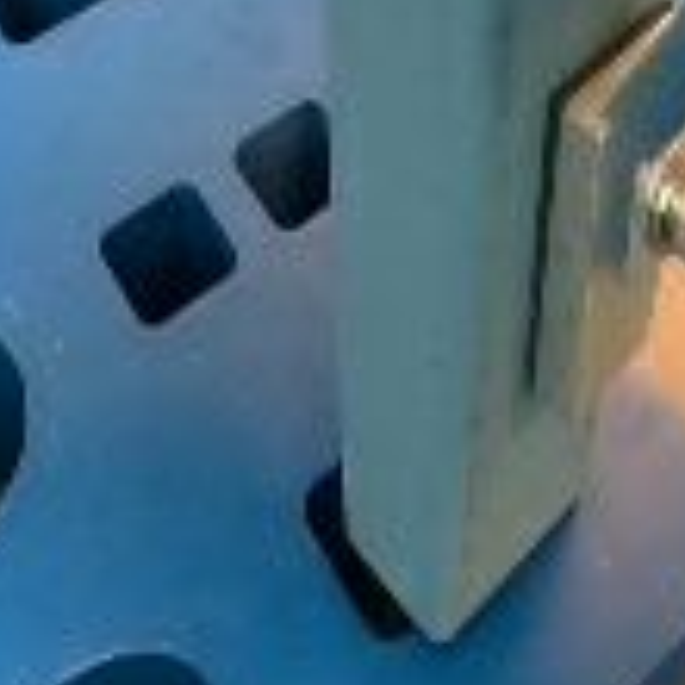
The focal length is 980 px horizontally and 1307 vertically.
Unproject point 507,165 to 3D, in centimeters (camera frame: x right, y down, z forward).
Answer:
(2.1, -1.6, 12.1)

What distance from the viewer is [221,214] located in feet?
0.71

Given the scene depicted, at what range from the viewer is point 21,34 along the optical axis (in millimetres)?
273

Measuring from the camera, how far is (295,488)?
18.6 centimetres

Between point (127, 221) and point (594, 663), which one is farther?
point (127, 221)

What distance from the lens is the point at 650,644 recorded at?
6.65 inches

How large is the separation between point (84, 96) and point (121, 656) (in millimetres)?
105

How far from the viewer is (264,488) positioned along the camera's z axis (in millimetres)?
186

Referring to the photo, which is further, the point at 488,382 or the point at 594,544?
the point at 594,544

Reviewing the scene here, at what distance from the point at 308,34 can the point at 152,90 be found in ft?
0.12

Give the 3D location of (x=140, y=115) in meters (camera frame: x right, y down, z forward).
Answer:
(-0.045, -0.038, 0.231)

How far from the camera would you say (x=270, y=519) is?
183 millimetres

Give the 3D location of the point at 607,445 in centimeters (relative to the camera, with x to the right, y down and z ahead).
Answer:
(5.2, 1.5, 18.7)

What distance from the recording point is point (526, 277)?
5.31 inches

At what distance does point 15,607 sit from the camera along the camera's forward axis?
0.584 feet

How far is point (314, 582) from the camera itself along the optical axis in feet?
0.58

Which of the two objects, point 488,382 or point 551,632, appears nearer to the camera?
point 488,382

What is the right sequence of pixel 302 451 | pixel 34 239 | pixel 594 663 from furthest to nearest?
pixel 34 239, pixel 302 451, pixel 594 663

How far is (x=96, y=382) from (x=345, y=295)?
0.228ft

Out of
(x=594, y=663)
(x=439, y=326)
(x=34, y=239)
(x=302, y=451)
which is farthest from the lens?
(x=34, y=239)

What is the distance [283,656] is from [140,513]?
0.115 feet

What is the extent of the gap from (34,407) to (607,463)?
11.2 cm

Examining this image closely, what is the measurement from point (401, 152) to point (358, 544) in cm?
6.7
